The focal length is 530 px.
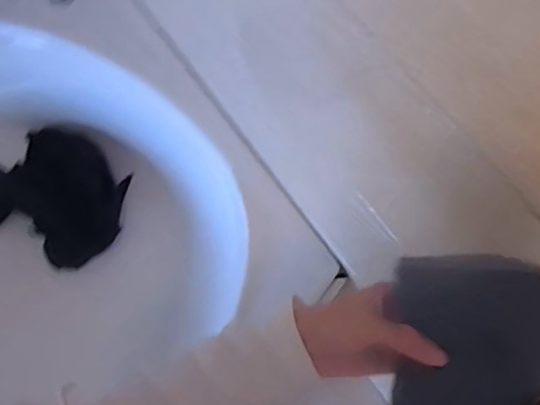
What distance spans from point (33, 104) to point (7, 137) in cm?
11.7

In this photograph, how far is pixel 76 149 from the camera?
142.6 cm

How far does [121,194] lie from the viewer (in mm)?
1433

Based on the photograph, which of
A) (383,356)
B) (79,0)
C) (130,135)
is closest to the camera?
(383,356)

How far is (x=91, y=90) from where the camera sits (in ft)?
4.273

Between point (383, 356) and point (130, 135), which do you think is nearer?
point (383, 356)

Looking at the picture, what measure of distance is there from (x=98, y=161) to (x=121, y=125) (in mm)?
134

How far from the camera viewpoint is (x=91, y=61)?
1.256 meters

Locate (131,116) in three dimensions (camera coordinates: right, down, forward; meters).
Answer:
(-0.357, -0.220, 1.357)

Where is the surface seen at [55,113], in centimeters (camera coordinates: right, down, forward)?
(-55.0, -22.9, 135.2)

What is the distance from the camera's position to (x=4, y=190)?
139.8 centimetres

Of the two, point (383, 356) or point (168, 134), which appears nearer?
point (383, 356)

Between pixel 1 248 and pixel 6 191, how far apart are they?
0.510 feet

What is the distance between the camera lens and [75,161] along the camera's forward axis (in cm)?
143.7

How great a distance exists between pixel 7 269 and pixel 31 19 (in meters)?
0.645

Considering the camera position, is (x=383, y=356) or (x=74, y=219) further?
(x=74, y=219)

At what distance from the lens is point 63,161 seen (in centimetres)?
143.4

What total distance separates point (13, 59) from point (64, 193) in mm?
367

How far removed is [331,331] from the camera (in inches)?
15.61

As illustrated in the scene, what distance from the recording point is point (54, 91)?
1306mm

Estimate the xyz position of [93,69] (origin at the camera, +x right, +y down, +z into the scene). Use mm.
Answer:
(-424, -320, 1265)

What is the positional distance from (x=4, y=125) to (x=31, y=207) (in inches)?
8.90

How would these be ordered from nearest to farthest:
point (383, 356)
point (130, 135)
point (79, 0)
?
point (383, 356), point (79, 0), point (130, 135)
